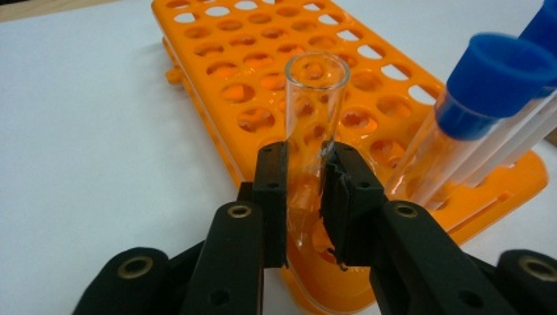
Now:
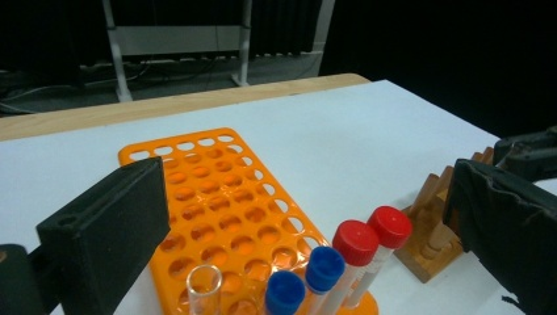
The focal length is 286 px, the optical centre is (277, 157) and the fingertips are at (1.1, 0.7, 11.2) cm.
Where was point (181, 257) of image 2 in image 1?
[256, 108]
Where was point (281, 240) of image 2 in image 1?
[386, 88]
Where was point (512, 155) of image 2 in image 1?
out of view
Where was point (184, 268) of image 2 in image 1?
[262, 121]
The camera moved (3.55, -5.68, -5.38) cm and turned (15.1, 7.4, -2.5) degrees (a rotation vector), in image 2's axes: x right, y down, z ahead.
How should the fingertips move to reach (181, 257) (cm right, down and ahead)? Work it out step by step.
In image 1: (256, 108)
Lens distortion: small
Corrected for the turn = (256, 108) rotated by (-15.1, -7.4, 2.5) degrees = (219, 182)
Parallax in y = 182 − 257 = -75 px
Pixels from centre = 182 − 157 = 25 px
Depth = (focal length × move down − pixels from centre × move ahead) / parallax = (286 × (-5.68) − 25 × (-5.38)) / (-75) = (-1624.48 − (-134.5)) / (-75) = -1489.98 / (-75) = 19.9 cm
Right of the camera = (x − centre x) × depth / focal length = (181 − 277) × 19.9 / 286 = -6.7 cm
Down from the camera = (y − centre y) × depth / focal length = (257 − 157) × 19.9 / 286 = 7.0 cm
From the fingertips = (right, down, depth) − fingertips = (-6.7, 7.0, 19.9) − (1.1, 0.7, 11.2) = (-7.8, 6.3, 8.7) cm
Would the fingertips close on that exact spot? no
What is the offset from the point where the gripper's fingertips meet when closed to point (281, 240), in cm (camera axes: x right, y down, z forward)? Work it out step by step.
In image 1: (386, 88)
Lens distortion: small
Corrected for the turn = (386, 88) rotated by (-15.1, -7.4, 2.5) degrees = (344, 170)
Parallax in y = 170 − 240 = -70 px
Pixels from centre = 170 − 157 = 13 px
Depth = (focal length × move down − pixels from centre × move ahead) / parallax = (286 × (-5.68) − 13 × (-5.38)) / (-70) = (-1624.48 − (-69.94)) / (-70) = -1554.54 / (-70) = 22.2 cm
Right of the camera = (x − centre x) × depth / focal length = (281 − 277) × 22.2 / 286 = 0.3 cm
Down from the camera = (y − centre y) × depth / focal length = (240 − 157) × 22.2 / 286 = 6.4 cm
From the fingertips = (right, down, depth) − fingertips = (0.3, 6.4, 22.2) − (1.1, 0.7, 11.2) = (-0.8, 5.7, 11.0) cm
Would the fingertips close on that exact spot? no
